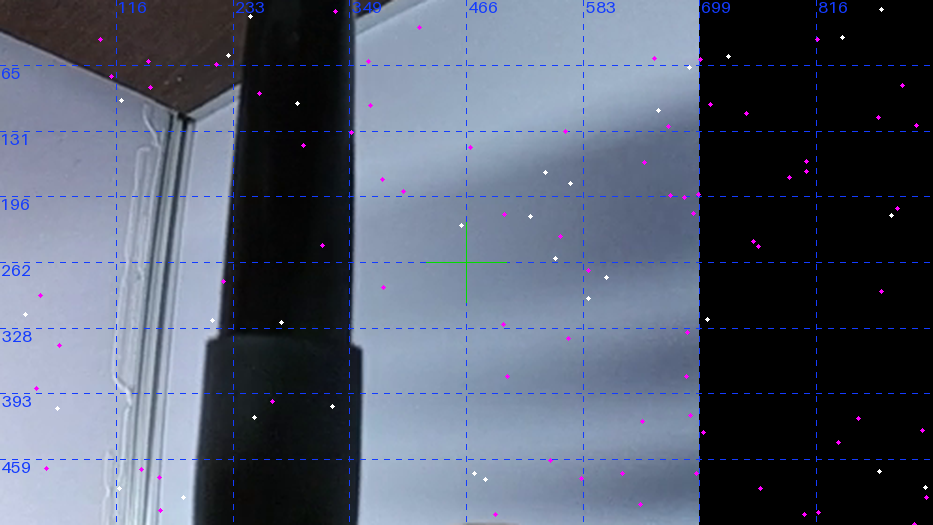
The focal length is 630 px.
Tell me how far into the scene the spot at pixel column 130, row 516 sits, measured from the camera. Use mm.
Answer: 674 mm
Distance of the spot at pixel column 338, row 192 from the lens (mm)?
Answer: 87 mm
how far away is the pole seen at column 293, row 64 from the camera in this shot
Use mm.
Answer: 90 mm
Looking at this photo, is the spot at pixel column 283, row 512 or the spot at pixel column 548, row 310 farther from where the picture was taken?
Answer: the spot at pixel column 548, row 310
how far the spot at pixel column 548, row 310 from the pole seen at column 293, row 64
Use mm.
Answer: 384 mm
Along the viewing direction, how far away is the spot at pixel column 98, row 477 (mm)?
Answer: 669 mm
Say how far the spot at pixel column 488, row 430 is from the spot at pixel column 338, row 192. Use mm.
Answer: 401 mm
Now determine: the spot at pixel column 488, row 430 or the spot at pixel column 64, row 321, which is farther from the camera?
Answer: the spot at pixel column 64, row 321
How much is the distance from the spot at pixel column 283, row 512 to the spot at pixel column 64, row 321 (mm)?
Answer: 683 mm
